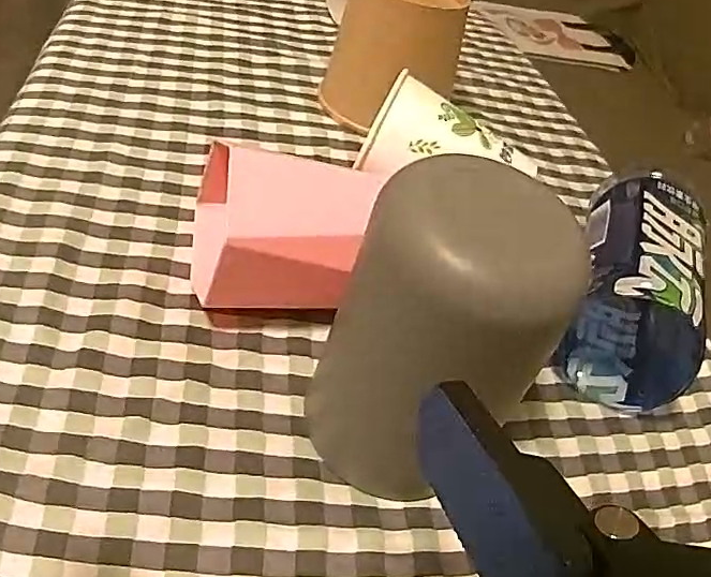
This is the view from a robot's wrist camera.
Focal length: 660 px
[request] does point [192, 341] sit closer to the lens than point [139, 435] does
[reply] No
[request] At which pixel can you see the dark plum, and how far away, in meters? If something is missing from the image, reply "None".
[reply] None
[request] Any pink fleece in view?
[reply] No
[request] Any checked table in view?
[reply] Yes
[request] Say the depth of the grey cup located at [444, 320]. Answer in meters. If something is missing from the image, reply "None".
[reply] 0.172
